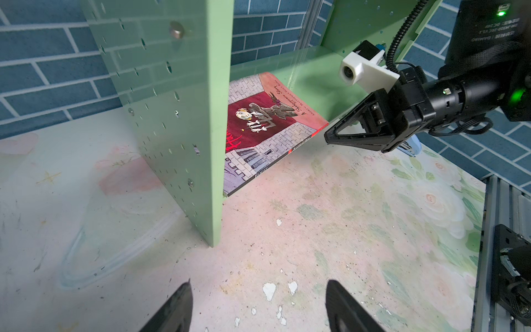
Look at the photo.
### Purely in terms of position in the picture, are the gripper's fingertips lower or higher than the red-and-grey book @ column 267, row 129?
In the picture, the gripper's fingertips appear lower than the red-and-grey book @ column 267, row 129.

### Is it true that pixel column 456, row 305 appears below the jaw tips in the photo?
Yes.

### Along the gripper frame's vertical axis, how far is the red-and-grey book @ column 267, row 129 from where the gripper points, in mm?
It's 35 millimeters up.

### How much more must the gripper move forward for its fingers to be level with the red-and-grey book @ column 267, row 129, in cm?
I'd say 18.2 centimeters.

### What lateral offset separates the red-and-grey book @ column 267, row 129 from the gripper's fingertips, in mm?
Close to 14 millimeters right.

